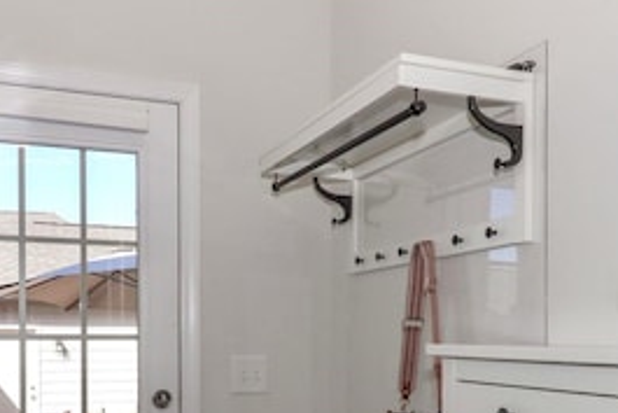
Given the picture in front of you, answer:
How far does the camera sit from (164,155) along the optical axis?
235 cm

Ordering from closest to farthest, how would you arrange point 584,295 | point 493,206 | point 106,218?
point 584,295 → point 493,206 → point 106,218

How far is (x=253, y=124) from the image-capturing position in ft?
8.21

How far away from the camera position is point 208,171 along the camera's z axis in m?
2.40

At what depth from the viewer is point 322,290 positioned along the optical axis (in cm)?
251

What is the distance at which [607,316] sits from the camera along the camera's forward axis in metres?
1.40

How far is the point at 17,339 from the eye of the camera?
2.08m

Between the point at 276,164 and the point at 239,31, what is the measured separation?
659 mm

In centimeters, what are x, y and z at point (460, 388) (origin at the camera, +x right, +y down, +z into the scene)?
(30, 37, 142)

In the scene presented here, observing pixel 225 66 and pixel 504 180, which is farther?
pixel 225 66

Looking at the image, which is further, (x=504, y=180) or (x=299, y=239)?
(x=299, y=239)

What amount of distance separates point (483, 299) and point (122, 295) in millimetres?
1129

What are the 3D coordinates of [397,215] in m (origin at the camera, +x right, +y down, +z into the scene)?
(0.25, 0.04, 2.13)

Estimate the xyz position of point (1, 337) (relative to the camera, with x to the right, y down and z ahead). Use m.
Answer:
(-0.94, 0.40, 2.06)

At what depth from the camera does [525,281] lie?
1.62 meters

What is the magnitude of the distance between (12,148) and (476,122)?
1391mm

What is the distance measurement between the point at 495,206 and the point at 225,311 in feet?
3.33

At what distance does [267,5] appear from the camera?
259 cm

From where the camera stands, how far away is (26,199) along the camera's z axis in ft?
7.09

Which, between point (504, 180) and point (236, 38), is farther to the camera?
point (236, 38)

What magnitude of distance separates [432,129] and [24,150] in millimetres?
1228

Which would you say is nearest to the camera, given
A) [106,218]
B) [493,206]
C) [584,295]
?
[584,295]

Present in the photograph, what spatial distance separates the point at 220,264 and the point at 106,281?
1.26 ft
